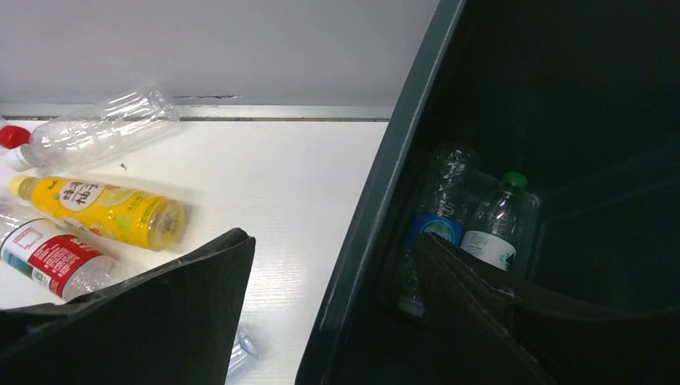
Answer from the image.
Does the green cap at pixel x=513, y=178 lie within pixel columns width / 2 to width? Return JSON.
Answer: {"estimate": "yes"}
Should a gripper that must stay clear of the green cap at pixel x=513, y=178 avoid moving left from the yellow bottle at pixel x=135, y=216, as seen by the camera? Return JSON.
Answer: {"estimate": "no"}
